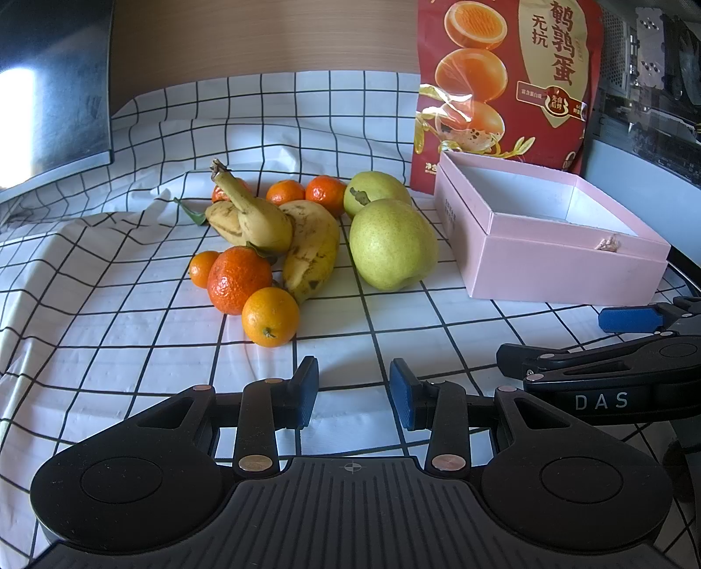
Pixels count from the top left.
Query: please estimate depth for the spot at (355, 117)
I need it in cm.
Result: About 41.7 cm from the camera.
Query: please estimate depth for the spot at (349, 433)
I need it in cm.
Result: About 14.2 cm from the camera.
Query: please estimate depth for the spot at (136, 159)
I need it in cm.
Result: About 35.3 cm from the camera.
